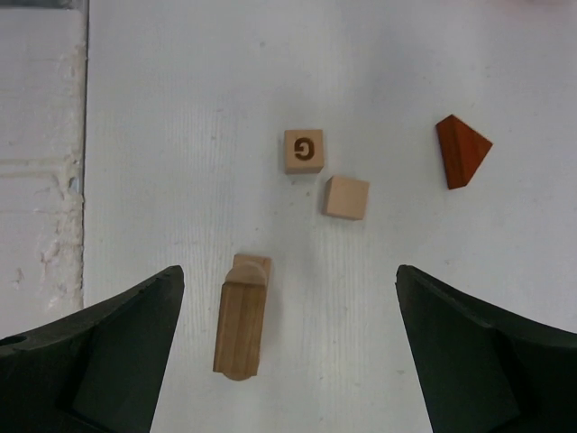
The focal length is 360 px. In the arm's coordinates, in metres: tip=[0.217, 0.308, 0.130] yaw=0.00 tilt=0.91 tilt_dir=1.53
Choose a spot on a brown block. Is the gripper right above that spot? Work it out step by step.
Brown block: at (303, 144)
Where the gripper would land: (285, 249)
Offset right in the image: about 0.012 m
Offset up in the image: about 0.081 m
Image right, in the arm's axes = (cos(yaw), sin(yaw)) = (cos(0.00), sin(0.00)) = (1.000, 0.000)
Image up, in the arm's axes = (-sin(yaw), cos(yaw)) = (0.000, 1.000)
Move = offset right * image right + offset up * image up = 0.012 * (1.000, 0.000) + 0.081 * (0.000, 1.000) = (0.012, 0.081) m
New position = tip + move = (0.217, 0.308) + (0.012, 0.081) = (0.229, 0.389) m
Distance to move = sqrt(0.012^2 + 0.081^2) = 0.082 m
Lined up (within 0.02 m)? 0.082 >= 0.02, so no
